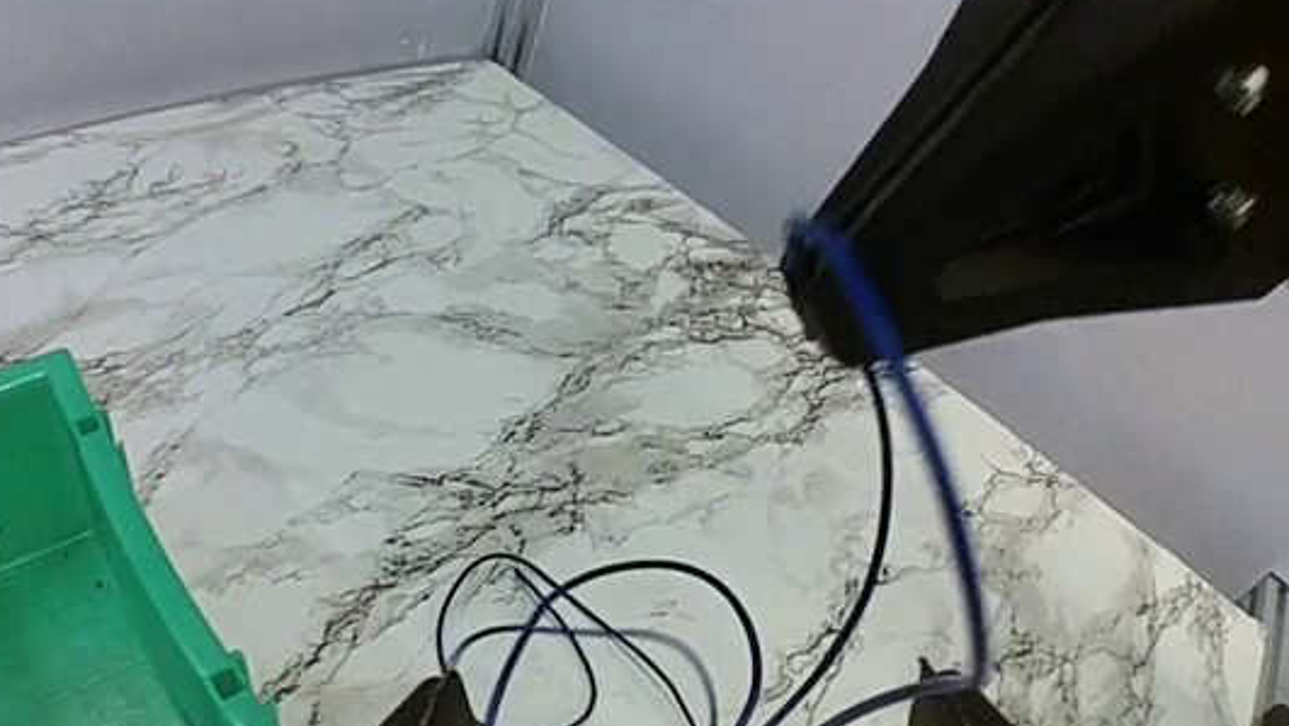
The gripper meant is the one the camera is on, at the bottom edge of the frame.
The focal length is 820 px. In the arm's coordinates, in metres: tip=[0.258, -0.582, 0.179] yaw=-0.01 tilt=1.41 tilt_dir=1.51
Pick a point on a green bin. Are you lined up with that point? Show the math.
Green bin: pixel (74, 712)
Where the gripper would land if lowered vertically: below the picture
Gap right in the picture ≈ -0.143 m
Gap up in the picture ≈ 0.029 m
Picture right, in the arm's axes = (cos(yaw), sin(yaw)) = (cos(-0.01), sin(-0.01)) = (1.000, -0.010)
Picture up, in the arm's axes = (-sin(yaw), cos(yaw)) = (0.010, 1.000)
Move = gap right · picture right + gap up · picture up = -0.143 · (1.000, -0.010) + 0.029 · (0.010, 1.000) = (-0.143, 0.030) m
Goal = tip + move = (0.258, -0.582) + (-0.143, 0.030) = (0.115, -0.552) m
Distance to move = √((-0.143)² + 0.030²) = 0.146 m
Lined up (within 0.02 m)? 0.146 ≥ 0.02, so no
